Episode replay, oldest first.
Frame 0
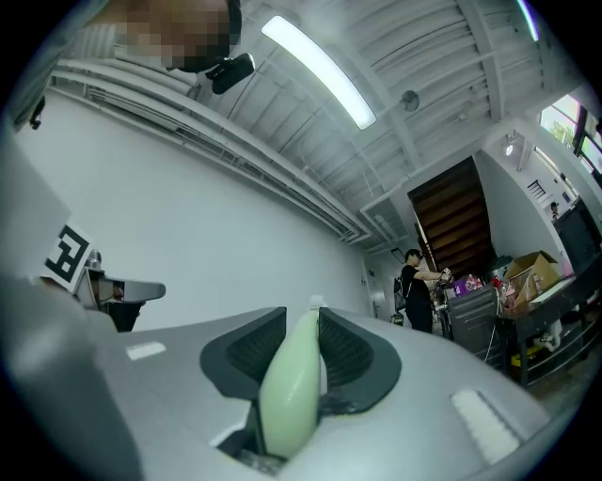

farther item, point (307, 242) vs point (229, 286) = point (307, 242)
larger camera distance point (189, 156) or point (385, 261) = point (385, 261)
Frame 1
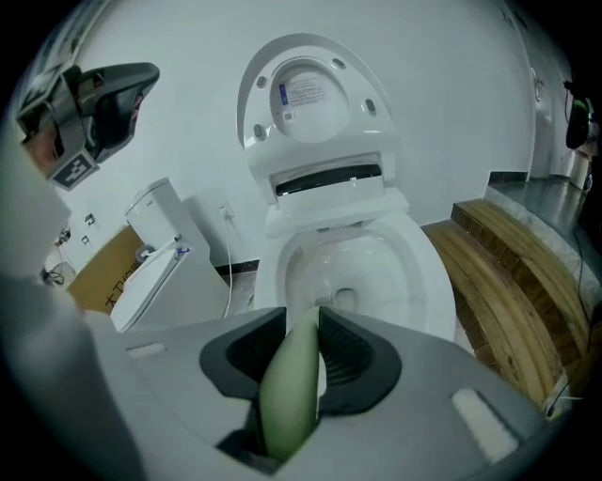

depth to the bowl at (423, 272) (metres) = 0.20
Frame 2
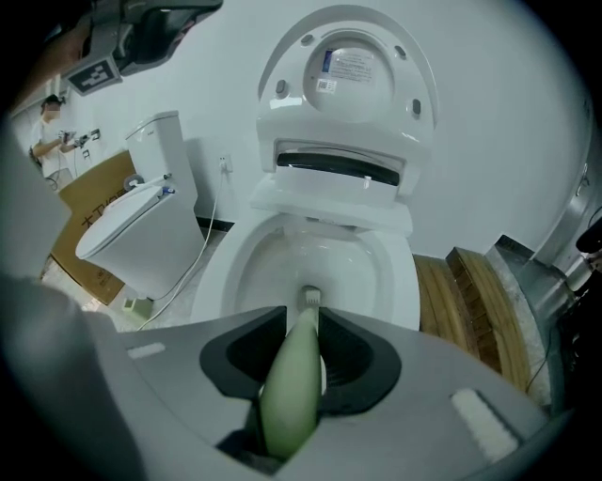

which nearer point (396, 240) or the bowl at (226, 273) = bowl at (226, 273)
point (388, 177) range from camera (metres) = 0.28
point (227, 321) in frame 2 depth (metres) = 0.07
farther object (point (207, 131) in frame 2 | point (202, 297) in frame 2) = point (207, 131) in frame 2
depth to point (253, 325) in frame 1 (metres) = 0.07
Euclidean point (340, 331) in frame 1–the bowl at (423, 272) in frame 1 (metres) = 0.23
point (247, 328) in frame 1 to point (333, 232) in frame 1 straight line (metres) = 0.38
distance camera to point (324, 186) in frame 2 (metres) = 0.31
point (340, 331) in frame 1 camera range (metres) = 0.08
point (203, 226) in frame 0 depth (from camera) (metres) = 1.01
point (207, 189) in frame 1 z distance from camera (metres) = 0.58
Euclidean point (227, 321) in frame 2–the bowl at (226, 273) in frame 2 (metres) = 0.16
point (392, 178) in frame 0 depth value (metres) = 1.82
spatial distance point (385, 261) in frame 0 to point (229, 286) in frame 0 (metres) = 4.30
